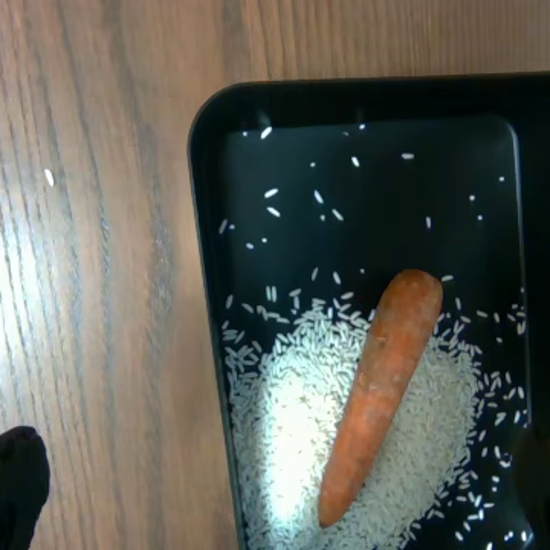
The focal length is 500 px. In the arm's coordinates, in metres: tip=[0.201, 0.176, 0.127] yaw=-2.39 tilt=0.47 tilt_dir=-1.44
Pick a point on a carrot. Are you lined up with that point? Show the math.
Carrot: pixel (410, 306)
Where the gripper would land: (188, 325)
Offset right in the picture ~ 0.095 m
Offset up in the picture ~ 0.010 m
Picture right, in the arm's axes = (cos(yaw), sin(yaw)) = (cos(-2.39), sin(-2.39)) = (-0.731, -0.683)
Picture up, in the arm's axes = (-sin(yaw), cos(yaw)) = (0.683, -0.731)
Move = offset right * picture right + offset up * picture up = 0.095 * (-0.731, -0.683) + 0.010 * (0.683, -0.731) = (-0.063, -0.072) m
New position = tip + move = (0.201, 0.176) + (-0.063, -0.072) = (0.138, 0.104) m
Distance to move = sqrt((-0.063)**2 + (-0.072)**2) = 0.096 m
Lined up (within 0.02 m)? 0.096 >= 0.02, so no
